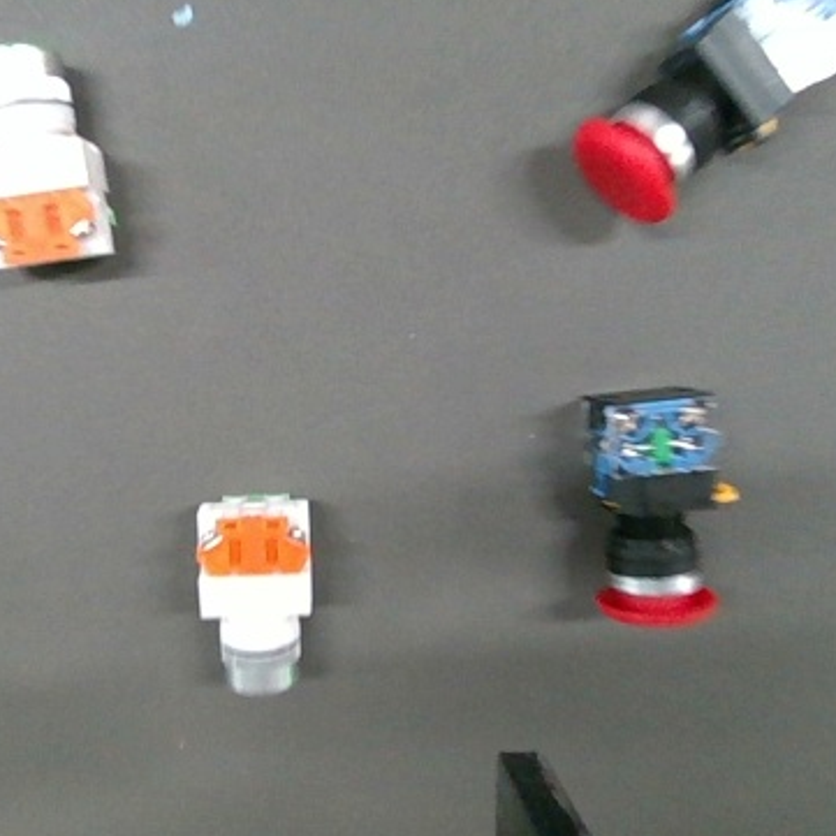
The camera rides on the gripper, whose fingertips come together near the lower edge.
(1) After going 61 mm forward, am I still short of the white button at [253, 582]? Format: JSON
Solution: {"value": true}
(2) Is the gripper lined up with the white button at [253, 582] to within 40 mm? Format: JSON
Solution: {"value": true}
